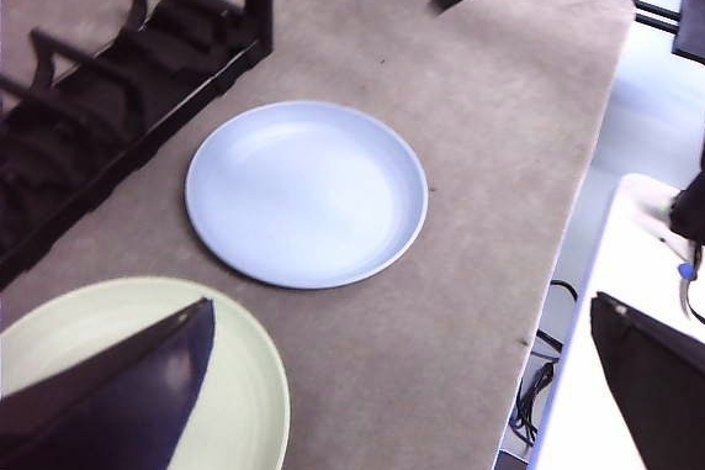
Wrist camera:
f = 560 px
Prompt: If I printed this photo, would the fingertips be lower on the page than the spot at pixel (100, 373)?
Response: No.

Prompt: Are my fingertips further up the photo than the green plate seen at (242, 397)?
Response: Yes.

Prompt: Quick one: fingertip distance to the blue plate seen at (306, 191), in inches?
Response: Looks like 14.8 inches.

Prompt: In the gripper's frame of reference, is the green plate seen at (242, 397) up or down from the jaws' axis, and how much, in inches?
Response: Go 7.2 inches down.

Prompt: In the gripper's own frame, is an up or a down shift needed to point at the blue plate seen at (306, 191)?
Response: Move the gripper down.

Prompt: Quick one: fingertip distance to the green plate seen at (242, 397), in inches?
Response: Looks like 11.2 inches.

